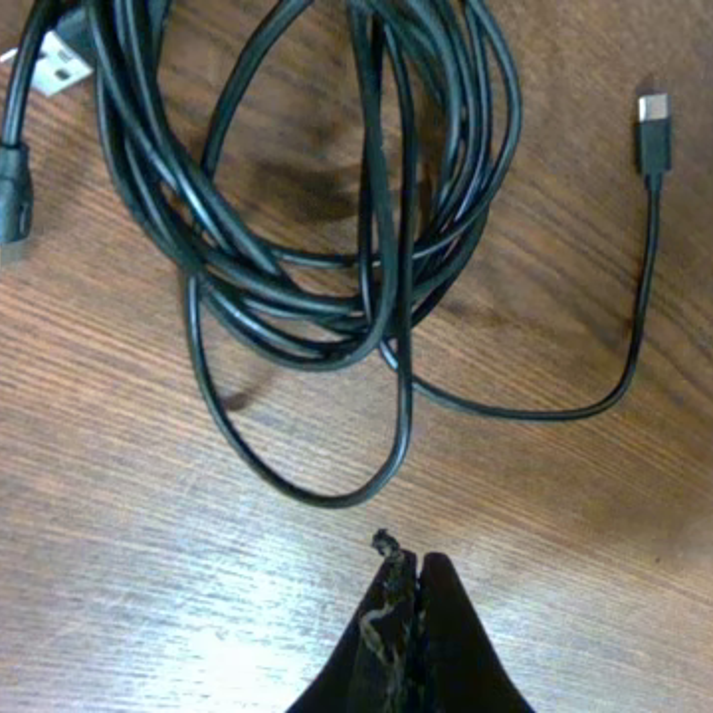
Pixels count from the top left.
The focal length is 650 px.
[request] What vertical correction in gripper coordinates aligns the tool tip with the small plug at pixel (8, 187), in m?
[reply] up by 0.047 m
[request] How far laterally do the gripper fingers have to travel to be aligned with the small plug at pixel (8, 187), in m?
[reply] left by 0.084 m
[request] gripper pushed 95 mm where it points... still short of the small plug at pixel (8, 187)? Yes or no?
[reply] no
